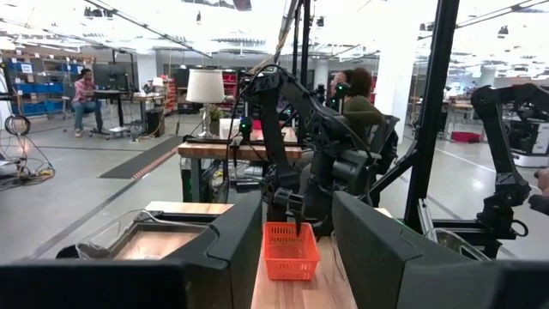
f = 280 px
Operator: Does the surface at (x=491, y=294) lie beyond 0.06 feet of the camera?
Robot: yes
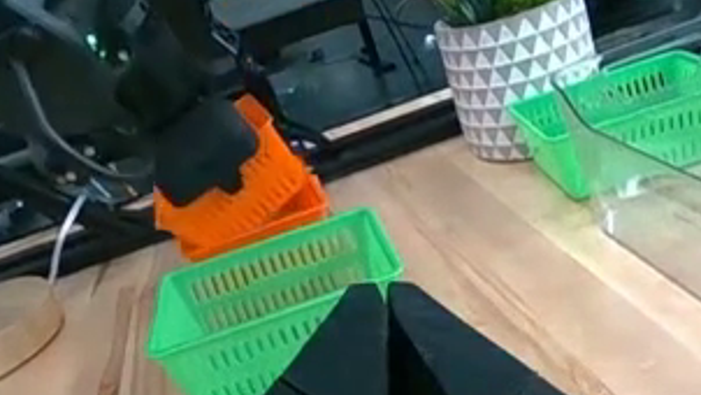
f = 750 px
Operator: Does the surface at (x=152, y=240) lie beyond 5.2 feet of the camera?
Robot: no
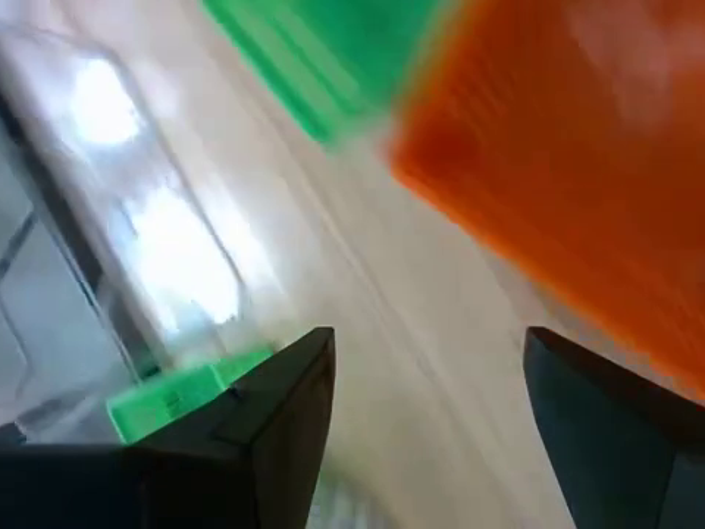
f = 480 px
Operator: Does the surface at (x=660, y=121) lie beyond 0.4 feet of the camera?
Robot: yes
